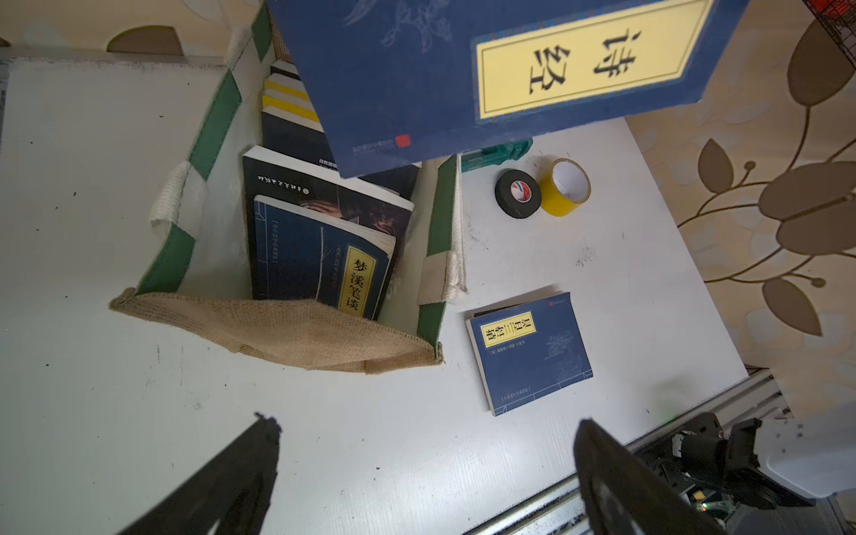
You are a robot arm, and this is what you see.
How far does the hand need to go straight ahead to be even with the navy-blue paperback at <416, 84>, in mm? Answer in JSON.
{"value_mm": 97}
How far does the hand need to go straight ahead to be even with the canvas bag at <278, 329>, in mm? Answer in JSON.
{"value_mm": 98}
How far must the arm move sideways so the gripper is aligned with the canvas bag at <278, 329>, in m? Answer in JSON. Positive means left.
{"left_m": 0.099}
